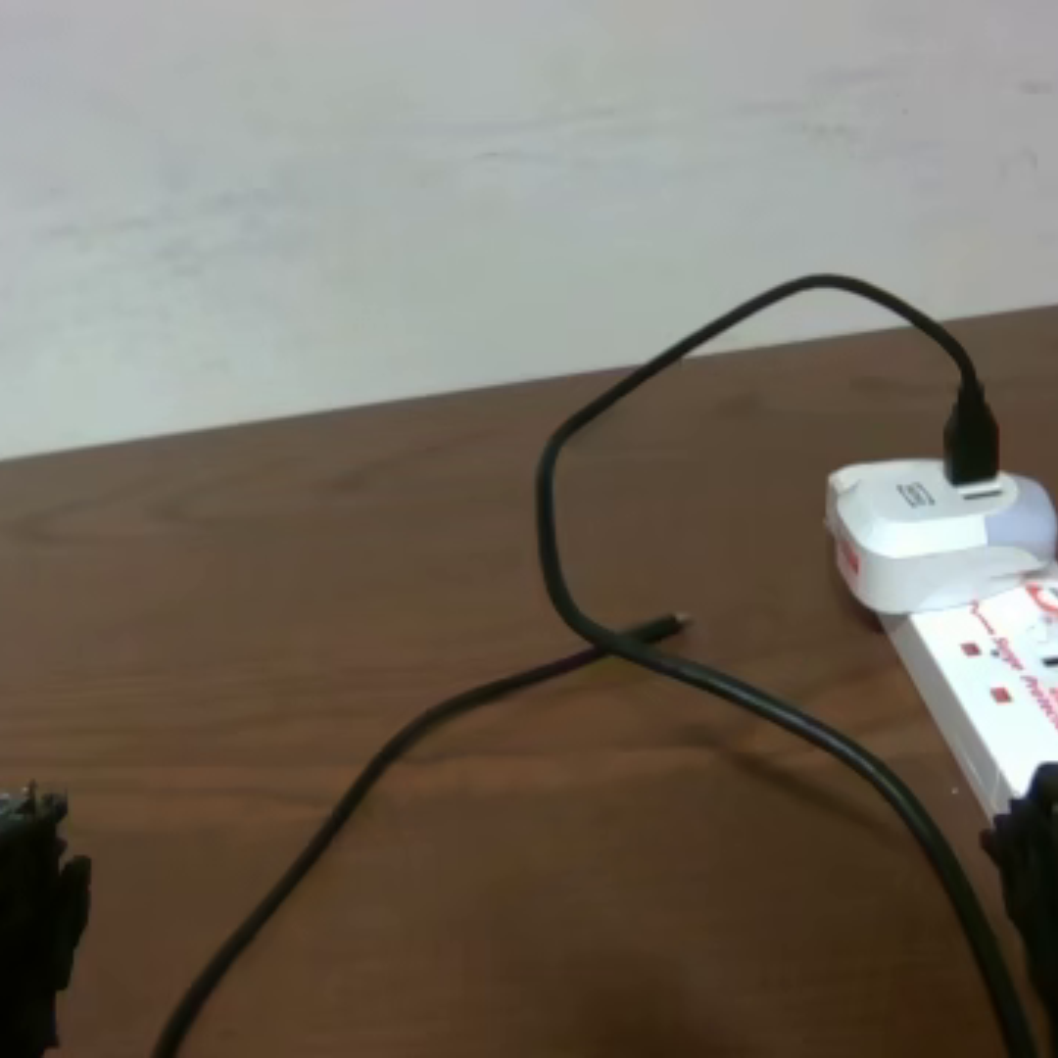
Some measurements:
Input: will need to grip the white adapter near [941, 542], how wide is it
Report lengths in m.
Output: 0.050 m.
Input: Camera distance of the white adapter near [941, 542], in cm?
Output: 31.6 cm.
